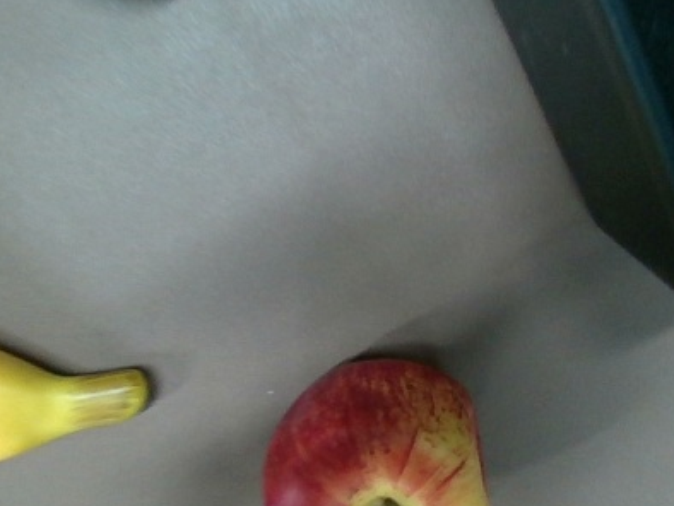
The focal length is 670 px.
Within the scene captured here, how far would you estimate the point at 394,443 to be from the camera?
17.5 cm

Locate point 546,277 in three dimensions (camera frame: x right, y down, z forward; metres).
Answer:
(0.072, 0.009, 0.223)

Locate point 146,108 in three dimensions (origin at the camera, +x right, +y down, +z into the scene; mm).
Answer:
(-59, -45, 213)

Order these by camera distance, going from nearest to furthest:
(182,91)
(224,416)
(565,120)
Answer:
(565,120) < (182,91) < (224,416)

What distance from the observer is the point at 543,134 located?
0.698ft

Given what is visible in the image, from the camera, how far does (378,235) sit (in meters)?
0.221

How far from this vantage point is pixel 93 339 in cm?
23.0

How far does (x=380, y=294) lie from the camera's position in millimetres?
225

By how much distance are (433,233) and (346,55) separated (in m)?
0.063

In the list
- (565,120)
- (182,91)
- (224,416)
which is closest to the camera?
(565,120)

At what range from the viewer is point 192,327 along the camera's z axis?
0.228 meters

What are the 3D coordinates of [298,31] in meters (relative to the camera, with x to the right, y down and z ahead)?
(-0.011, -0.068, 0.208)

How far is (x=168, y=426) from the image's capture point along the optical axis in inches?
9.30

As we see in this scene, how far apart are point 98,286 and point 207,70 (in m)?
0.080

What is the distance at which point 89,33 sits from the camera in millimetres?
209

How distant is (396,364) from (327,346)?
32 millimetres

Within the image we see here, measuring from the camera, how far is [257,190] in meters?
0.218

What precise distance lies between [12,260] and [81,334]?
3.2 cm

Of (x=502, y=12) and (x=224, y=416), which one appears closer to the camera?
(x=502, y=12)

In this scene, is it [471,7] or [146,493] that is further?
[146,493]

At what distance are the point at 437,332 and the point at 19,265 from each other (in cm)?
14.1

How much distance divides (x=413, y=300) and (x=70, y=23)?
0.137m

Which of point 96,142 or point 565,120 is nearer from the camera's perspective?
point 565,120
